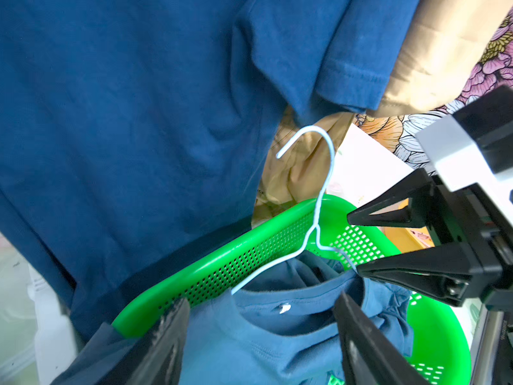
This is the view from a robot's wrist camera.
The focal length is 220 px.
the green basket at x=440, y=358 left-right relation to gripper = right
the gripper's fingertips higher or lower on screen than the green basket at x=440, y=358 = higher
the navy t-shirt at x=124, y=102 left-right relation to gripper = left
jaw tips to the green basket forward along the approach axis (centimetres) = 9
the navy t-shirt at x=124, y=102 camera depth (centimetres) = 20
